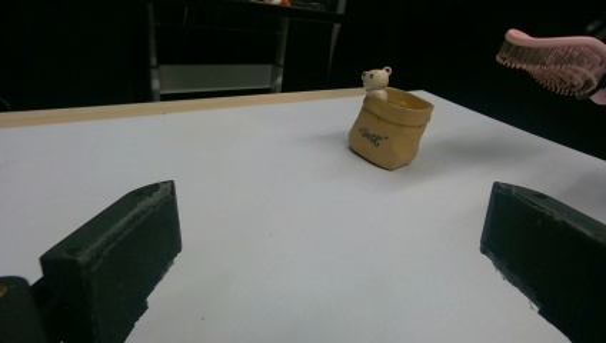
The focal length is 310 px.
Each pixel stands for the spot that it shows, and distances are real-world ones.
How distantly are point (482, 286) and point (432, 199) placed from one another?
113 millimetres

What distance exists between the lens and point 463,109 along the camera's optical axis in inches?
26.84

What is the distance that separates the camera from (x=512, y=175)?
0.420 meters

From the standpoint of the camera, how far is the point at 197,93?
69.48 inches

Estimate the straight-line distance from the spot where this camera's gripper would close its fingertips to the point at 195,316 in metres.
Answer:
0.117

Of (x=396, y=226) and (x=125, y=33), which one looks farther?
(x=125, y=33)

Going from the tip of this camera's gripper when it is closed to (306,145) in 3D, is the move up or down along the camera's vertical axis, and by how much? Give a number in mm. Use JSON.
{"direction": "up", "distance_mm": 39}

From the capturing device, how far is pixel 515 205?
7.8 cm

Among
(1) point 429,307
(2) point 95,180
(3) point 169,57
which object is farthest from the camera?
(3) point 169,57

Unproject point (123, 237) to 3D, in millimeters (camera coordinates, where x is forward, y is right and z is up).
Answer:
(62, -36, -13)

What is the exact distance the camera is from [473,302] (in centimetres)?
21.6

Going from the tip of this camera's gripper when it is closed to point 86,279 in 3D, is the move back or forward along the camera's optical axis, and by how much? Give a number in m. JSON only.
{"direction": "back", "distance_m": 0.060}

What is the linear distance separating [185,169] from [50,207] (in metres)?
0.105

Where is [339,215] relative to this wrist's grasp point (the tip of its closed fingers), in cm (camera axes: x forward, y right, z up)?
(16.3, 2.3, -3.3)

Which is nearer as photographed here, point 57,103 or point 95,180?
point 95,180

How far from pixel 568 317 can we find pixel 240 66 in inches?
75.29

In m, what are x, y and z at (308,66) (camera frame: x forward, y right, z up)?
(2.355, 0.049, 0.795)

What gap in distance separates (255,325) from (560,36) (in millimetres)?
1438

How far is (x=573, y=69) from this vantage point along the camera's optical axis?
0.983ft

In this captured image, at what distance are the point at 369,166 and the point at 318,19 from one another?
1.174 meters

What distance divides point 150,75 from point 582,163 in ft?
5.273

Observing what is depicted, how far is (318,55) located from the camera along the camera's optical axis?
2.330 meters

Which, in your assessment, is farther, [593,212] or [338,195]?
[593,212]

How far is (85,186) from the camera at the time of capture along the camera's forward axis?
24.6 cm

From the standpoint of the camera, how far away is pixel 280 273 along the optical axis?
8.16 inches

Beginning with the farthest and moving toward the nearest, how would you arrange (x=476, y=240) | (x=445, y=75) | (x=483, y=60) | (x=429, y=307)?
(x=445, y=75) → (x=483, y=60) → (x=476, y=240) → (x=429, y=307)

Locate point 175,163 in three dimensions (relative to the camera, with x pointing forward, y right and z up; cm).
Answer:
(29.8, -12.2, 0.7)
